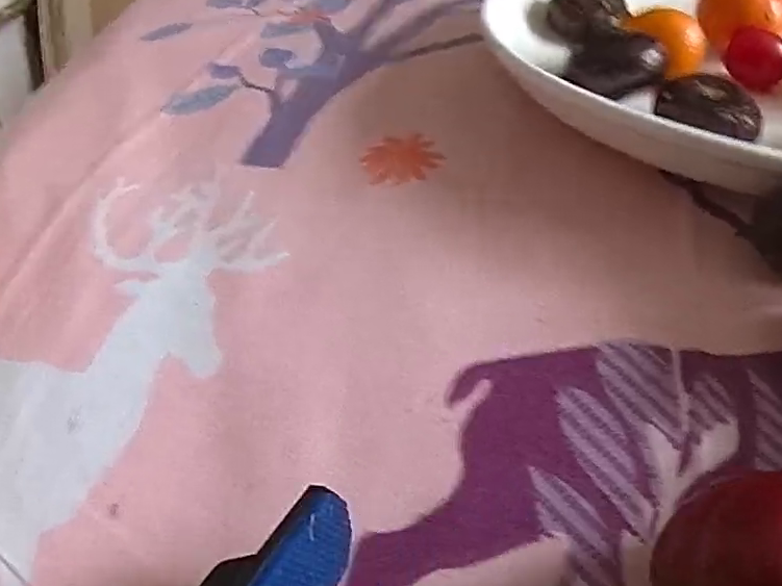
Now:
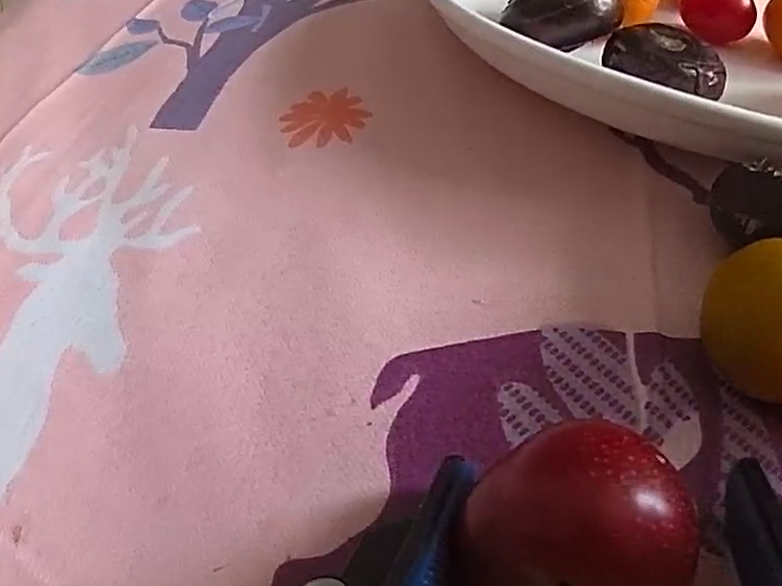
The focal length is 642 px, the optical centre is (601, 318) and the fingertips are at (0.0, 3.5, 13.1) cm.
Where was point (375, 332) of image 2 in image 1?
[448, 344]
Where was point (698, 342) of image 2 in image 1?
[737, 359]
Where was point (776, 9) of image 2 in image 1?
out of view
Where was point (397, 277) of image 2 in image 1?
[467, 298]
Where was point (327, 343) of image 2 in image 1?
[405, 353]
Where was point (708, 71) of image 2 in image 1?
[746, 117]
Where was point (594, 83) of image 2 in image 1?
[643, 130]
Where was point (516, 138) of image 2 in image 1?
[575, 179]
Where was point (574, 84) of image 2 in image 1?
[626, 131]
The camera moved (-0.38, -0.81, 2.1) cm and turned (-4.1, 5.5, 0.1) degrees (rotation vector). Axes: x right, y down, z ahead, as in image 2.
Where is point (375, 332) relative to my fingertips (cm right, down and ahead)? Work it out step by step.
Same point in image 1: (448, 344)
Lens distortion: small
Corrected for the turn = (448, 344) rotated by (4.1, -5.5, -0.1) degrees = (381, 298)
Parallax in y = 298 - 332 = -34 px
Pixels from centre = 298 - 318 = -20 px
Depth = (focal length × move down - pixels from centre × move ahead) / parallax = (642 × (-0.81) - (-20) × 2.1) / (-34) = (-520.02 - (-42)) / (-34) = -478.02 / (-34) = 14.1 cm
Right of the camera ≈ -5.2 cm
Down from the camera ≈ 0.3 cm
From the fingertips = (right, down, depth) - fingertips = (-5.2, 0.3, 14.1) - (0.0, 3.5, 13.1) = (-5.2, -3.2, 1.0) cm
Between the fingers? no
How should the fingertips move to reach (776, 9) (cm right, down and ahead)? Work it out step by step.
Same point in image 1: out of view, so can't triangulate
Depth ≈ 23.3 cm
Right of the camera ≈ 7.1 cm
Down from the camera ≈ -12.6 cm
From the fingertips = (right, down, depth) - fingertips = (7.1, -12.6, 23.3) - (0.0, 3.5, 13.1) = (7.1, -16.1, 10.2) cm
Between the fingers? no
